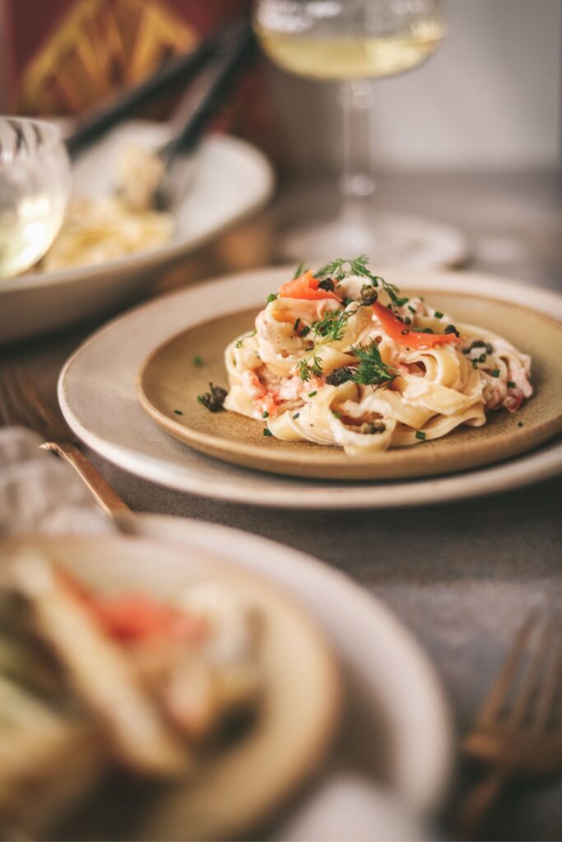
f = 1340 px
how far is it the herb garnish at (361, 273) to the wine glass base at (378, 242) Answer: Around 9.0 in.
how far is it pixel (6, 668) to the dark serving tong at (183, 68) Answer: Around 19.4 in.
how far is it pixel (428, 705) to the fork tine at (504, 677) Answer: Around 1.4 in.
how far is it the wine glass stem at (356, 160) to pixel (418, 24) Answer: Around 3.5 in.
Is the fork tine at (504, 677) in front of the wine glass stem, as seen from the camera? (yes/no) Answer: Yes.
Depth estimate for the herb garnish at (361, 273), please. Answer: Around 17.5 in.
